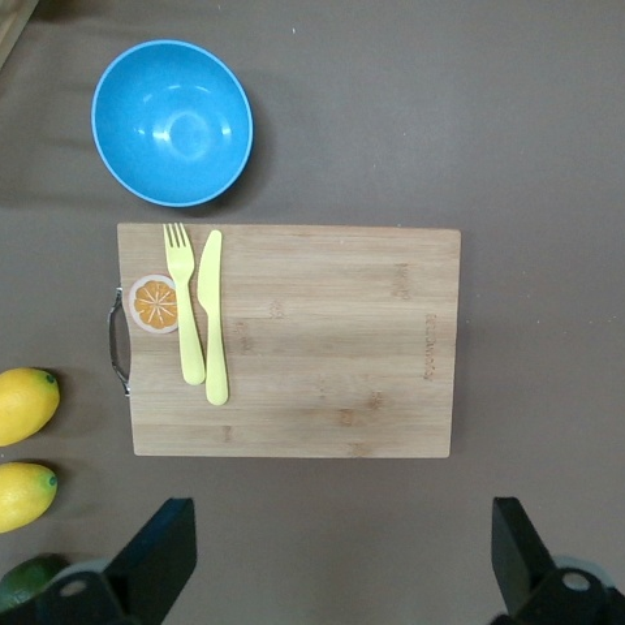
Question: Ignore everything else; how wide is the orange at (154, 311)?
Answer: 5cm, roughly.

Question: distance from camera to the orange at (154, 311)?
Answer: About 49cm.

